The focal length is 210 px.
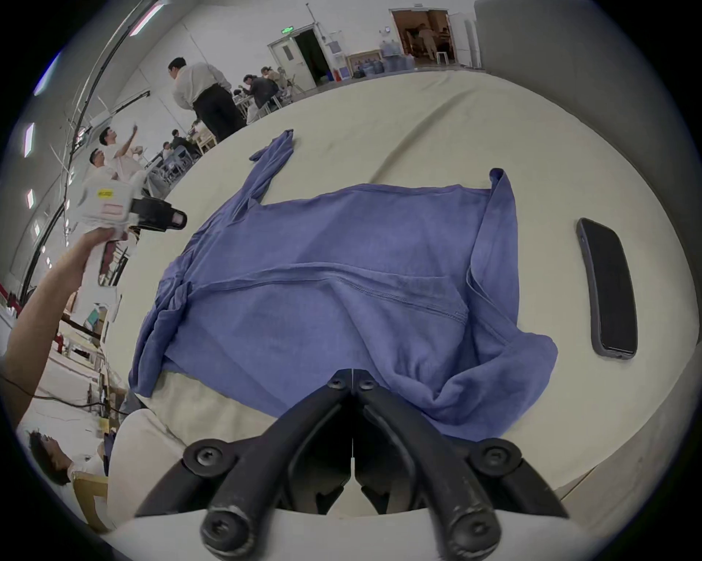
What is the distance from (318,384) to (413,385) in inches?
3.07

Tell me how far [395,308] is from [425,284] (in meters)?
0.030

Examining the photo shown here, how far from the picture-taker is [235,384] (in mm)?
177

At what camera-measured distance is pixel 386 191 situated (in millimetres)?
232

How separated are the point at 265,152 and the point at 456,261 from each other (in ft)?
1.596

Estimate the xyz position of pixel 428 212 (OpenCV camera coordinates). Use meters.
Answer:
(0.082, -0.072, 0.203)

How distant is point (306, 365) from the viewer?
167 mm

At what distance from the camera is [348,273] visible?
18.1 centimetres

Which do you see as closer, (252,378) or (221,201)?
(252,378)

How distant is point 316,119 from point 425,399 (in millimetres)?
708

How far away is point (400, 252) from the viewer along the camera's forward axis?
18.9 cm

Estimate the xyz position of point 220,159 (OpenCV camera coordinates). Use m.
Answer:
(-0.566, -0.528, 0.686)

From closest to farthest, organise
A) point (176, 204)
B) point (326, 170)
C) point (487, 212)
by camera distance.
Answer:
point (487, 212) → point (326, 170) → point (176, 204)

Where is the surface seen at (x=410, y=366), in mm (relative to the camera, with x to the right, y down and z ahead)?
(42, 61, 135)

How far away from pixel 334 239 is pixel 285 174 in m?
0.230

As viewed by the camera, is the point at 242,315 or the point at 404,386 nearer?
the point at 404,386

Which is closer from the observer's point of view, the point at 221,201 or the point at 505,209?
the point at 505,209

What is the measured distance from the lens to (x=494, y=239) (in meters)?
0.158

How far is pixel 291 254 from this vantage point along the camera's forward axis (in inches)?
8.90

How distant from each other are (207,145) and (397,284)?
5.940m

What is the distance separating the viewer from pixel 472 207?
0.187 m

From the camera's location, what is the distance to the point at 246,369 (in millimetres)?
181

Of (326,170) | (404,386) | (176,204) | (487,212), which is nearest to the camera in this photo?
(404,386)
